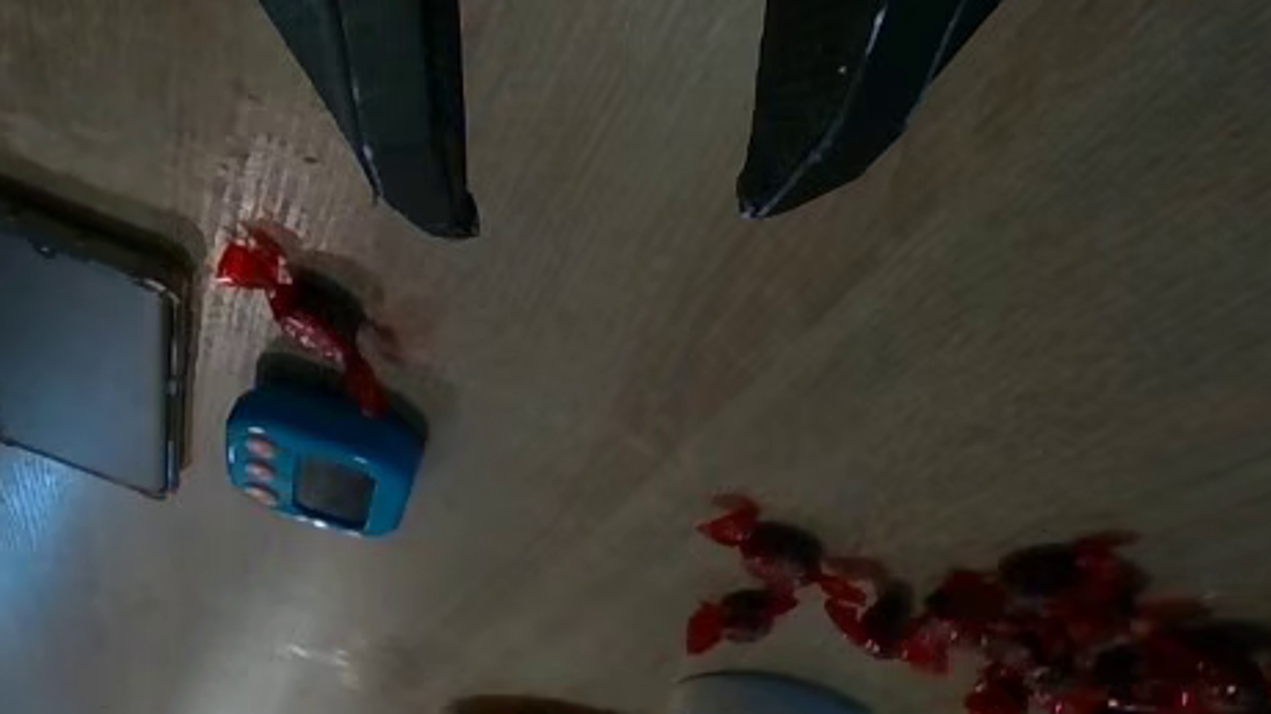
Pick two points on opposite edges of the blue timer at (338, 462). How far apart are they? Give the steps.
Physical size ~ 5.7 cm
Edges: (228, 426), (411, 487)
Apparent size = sqrt((411 - 228)**2 + (487 - 426)**2) = 193 px
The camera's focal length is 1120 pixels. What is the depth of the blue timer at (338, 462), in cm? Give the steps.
Depth = focal length * physical size / apparent size = 1120 * 5.7 / 193 = 33.1 cm
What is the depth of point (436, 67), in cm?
7.9
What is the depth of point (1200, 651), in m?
0.313
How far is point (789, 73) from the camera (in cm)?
9.5
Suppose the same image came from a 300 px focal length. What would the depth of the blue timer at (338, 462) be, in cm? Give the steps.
Depth = focal length * physical size / apparent size = 300 * 5.7 / 193 = 8.9 cm
